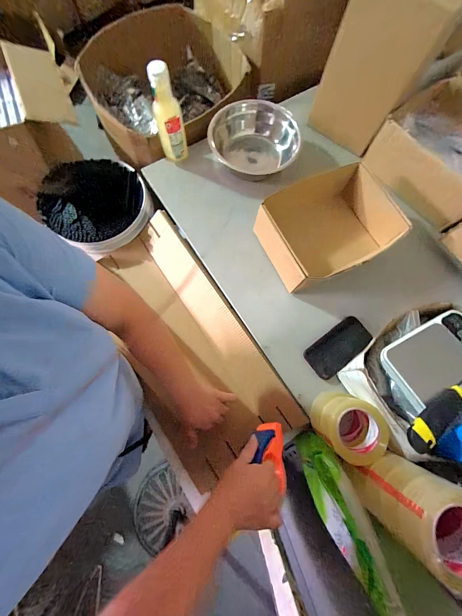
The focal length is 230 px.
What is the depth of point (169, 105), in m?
0.544
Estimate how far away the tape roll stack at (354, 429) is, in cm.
46.2
